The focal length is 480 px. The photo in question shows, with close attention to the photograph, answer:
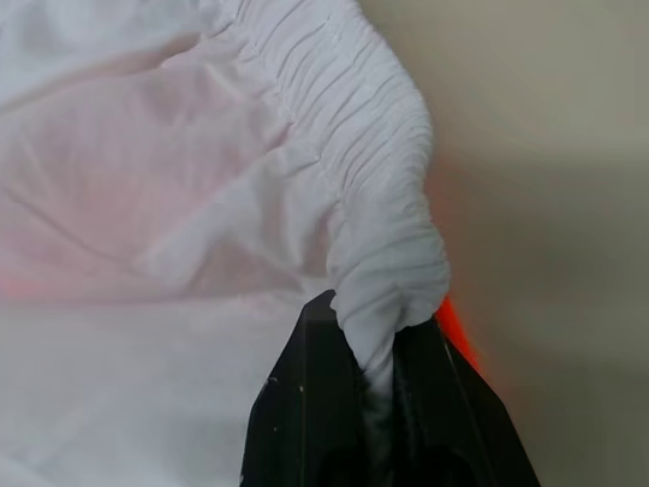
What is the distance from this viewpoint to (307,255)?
3.99 inches

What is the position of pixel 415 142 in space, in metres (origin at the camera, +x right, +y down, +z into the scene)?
(0.015, -0.017, 0.082)

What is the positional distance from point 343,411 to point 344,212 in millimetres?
48

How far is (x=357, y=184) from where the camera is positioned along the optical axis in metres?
0.093

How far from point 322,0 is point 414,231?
6.4 centimetres

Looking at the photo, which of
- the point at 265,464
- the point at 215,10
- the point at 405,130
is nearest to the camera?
the point at 265,464

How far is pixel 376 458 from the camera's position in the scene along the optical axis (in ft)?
0.211

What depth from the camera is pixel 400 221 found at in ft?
0.237

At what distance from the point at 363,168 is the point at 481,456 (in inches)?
2.15

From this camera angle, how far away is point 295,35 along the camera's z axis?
0.364 feet

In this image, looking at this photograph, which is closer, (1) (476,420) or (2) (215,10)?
(1) (476,420)

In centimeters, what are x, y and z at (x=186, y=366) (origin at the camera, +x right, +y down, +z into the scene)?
(-2.8, 2.5, 9.4)

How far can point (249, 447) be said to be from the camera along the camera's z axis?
0.193 ft

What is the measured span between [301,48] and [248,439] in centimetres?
8.6

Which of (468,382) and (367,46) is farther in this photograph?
(367,46)

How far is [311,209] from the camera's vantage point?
0.103 metres

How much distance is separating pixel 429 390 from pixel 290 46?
0.086 metres

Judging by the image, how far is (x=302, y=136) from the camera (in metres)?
0.110

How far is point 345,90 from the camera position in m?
0.101

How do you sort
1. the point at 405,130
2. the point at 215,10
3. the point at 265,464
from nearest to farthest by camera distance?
the point at 265,464
the point at 405,130
the point at 215,10

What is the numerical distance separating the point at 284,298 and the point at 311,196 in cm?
2.3

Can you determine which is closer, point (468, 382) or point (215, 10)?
point (468, 382)

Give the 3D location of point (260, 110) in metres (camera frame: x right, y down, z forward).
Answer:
(-0.016, -0.032, 0.116)
